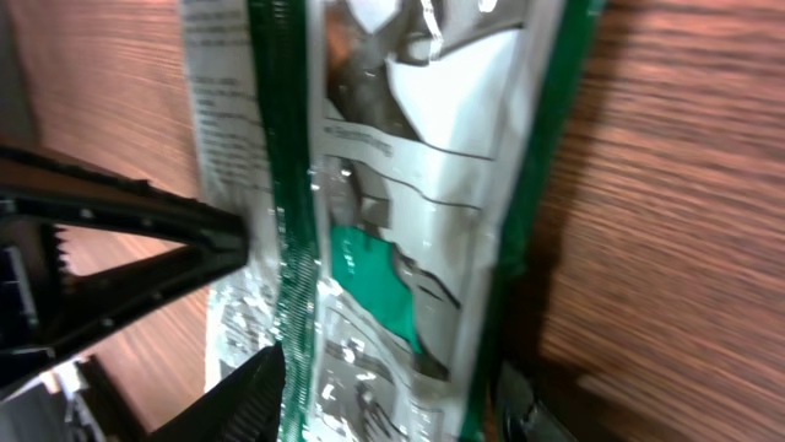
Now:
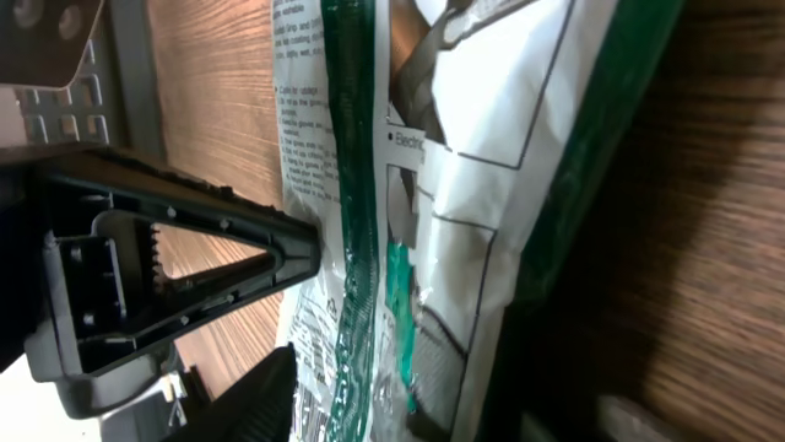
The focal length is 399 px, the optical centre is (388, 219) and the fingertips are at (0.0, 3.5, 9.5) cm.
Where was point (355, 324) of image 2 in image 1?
[292, 306]
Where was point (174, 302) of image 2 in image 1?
[96, 304]
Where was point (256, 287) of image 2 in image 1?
[185, 282]
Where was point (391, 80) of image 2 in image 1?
[328, 79]
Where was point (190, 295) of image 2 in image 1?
[110, 296]
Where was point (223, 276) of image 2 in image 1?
[144, 273]
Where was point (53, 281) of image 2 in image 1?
out of view
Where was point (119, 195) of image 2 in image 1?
[23, 199]
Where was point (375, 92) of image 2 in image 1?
[309, 89]
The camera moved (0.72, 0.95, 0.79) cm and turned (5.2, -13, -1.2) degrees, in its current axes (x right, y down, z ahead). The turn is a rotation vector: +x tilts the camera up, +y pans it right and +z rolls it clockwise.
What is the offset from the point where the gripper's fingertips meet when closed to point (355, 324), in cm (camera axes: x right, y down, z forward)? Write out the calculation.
Same point in image 1: (292, 306)
Lens distortion: small
With the camera's turn undone = (292, 306) rotated by (-5.2, 13, 1.2) degrees = (381, 341)
Parallax in x = 381 - 355 = 26 px
Pixels from centre = 381 - 388 = -7 px
Depth = (focal length × move right - pixels from centre × move ahead) / parallax = (399 × 0.72 - (-7) × 0.79) / 26 = (287.28 - (-5.53)) / 26 = 292.81 / 26 = 11.3 cm
Right of the camera = (x - centre x) × depth / focal length = (355 - 388) × 11.3 / 399 = -0.9 cm
Down from the camera = (y - centre y) × depth / focal length = (324 - 219) × 11.3 / 399 = 3.0 cm
Offset = (right, down, depth) - fingertips = (-0.9, 3.0, 11.3) - (0.0, 3.5, 9.5) = (-0.9, -0.5, 1.8) cm
Between the fingers? no
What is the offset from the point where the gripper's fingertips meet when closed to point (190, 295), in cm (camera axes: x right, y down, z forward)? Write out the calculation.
Same point in image 1: (110, 296)
Lens distortion: small
With the camera's turn undone = (110, 296) rotated by (-5.2, 13, 1.2) degrees = (222, 319)
Parallax in x = 222 - 190 = 32 px
Pixels from centre = 222 - 388 = -166 px
Depth = (focal length × move right - pixels from centre × move ahead) / parallax = (399 × 0.72 - (-166) × 0.79) / 32 = (287.28 - (-131.14)) / 32 = 418.42 / 32 = 13.1 cm
Right of the camera = (x - centre x) × depth / focal length = (190 - 388) × 13.1 / 399 = -6.5 cm
Down from the camera = (y - centre y) × depth / focal length = (295 - 219) × 13.1 / 399 = 2.5 cm
Offset = (right, down, depth) - fingertips = (-6.5, 2.5, 13.1) - (0.0, 3.5, 9.5) = (-6.5, -1.0, 3.6) cm
Between the fingers? no
